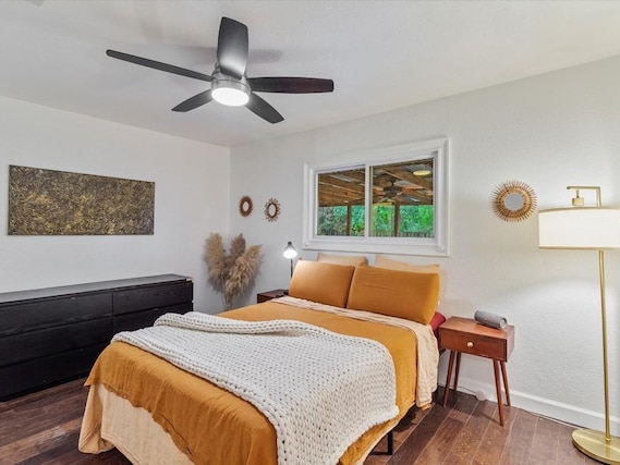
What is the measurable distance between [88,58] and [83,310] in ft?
6.91

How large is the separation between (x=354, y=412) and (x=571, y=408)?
1757mm

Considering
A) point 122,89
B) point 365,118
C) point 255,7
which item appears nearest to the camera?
point 255,7

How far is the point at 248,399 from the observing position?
1.32 m

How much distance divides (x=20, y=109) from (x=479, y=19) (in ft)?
12.4

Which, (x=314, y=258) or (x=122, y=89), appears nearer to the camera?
(x=122, y=89)

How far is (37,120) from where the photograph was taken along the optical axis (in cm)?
319

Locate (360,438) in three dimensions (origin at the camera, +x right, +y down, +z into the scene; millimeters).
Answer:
(249, 1013, 1618)

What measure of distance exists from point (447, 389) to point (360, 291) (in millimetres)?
985

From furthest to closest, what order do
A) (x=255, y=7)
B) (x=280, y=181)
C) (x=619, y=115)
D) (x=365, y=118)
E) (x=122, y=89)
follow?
(x=280, y=181) → (x=365, y=118) → (x=122, y=89) → (x=619, y=115) → (x=255, y=7)

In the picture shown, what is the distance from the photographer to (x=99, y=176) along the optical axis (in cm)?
358

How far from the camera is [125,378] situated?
5.84ft

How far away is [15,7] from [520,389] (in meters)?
3.98

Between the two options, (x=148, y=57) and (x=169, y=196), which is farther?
(x=169, y=196)

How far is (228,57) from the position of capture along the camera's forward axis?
5.86 ft

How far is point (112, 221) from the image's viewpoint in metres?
3.70

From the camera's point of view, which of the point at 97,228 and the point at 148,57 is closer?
the point at 148,57

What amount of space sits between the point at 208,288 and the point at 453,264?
10.6 ft

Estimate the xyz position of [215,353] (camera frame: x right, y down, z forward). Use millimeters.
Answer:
(-497, 639, 1767)

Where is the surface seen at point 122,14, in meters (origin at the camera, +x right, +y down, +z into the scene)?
(-1.01, -1.18, 1.83)

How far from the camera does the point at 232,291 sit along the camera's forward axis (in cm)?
433

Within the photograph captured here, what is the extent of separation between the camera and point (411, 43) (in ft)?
6.64

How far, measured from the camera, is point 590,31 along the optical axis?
187 centimetres
